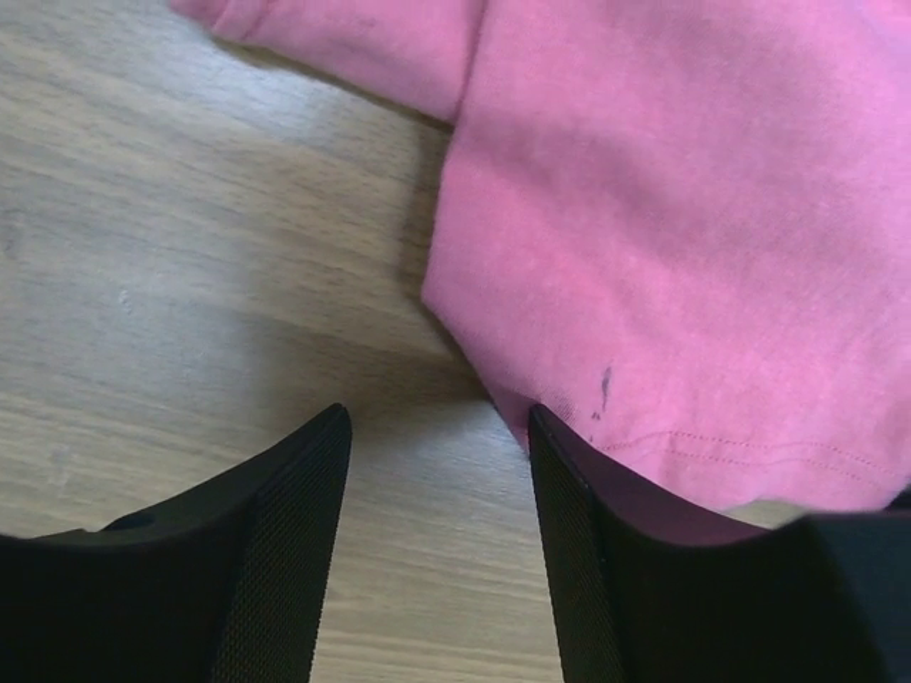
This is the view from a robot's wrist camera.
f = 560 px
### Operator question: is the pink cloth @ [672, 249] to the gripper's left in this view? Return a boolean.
false

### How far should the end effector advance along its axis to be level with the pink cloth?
about 26 mm

